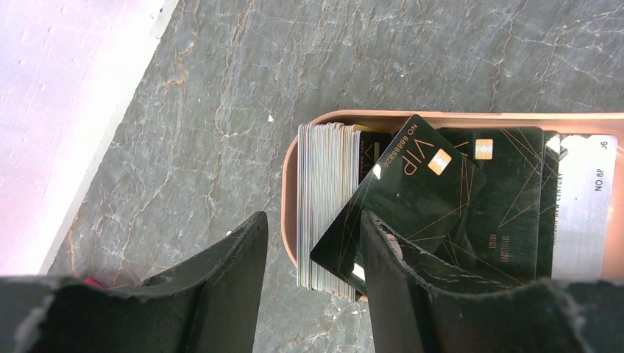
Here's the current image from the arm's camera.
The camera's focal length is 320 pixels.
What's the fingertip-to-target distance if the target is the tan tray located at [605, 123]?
Approximately 13.4 centimetres

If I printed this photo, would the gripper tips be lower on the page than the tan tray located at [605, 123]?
Yes

